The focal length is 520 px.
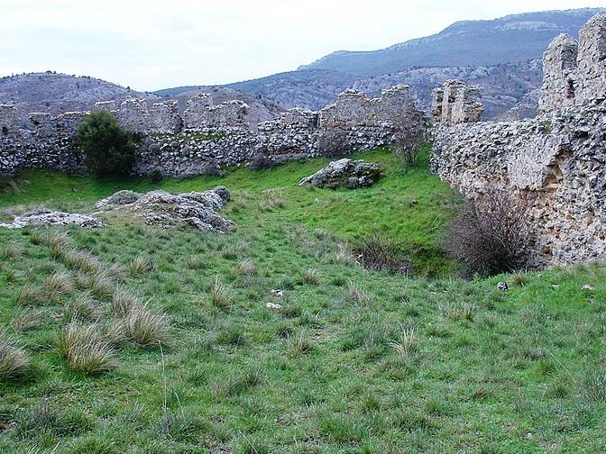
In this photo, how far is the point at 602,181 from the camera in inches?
397

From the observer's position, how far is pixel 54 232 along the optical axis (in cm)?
1109

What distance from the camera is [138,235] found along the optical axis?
12.8 metres

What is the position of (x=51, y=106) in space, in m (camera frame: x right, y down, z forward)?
(-28.16, -13.49, 59.68)

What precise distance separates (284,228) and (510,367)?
10.6 metres

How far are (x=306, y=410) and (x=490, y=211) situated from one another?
8.91m

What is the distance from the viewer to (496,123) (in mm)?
15981

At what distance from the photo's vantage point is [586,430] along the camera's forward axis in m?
4.16

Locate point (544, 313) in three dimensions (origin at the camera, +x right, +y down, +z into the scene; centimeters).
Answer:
(363, 129, 759)

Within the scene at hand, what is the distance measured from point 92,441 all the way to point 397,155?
1944 centimetres

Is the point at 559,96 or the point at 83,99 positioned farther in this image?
the point at 83,99

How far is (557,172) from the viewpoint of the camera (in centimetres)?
1168

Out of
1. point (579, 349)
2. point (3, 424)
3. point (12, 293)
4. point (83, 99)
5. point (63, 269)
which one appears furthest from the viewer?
point (83, 99)

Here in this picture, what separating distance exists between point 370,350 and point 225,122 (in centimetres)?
2232

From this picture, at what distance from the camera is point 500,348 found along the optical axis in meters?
6.36

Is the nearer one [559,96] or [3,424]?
[3,424]

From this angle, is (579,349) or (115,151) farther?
(115,151)

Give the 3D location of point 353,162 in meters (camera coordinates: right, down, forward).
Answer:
(2.19, -2.75, 22.12)

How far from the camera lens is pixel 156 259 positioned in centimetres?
1040

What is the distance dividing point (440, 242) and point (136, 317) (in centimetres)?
961

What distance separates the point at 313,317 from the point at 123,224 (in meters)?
7.88

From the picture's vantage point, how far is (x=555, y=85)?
543 inches

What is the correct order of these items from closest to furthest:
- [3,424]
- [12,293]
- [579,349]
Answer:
[3,424], [579,349], [12,293]
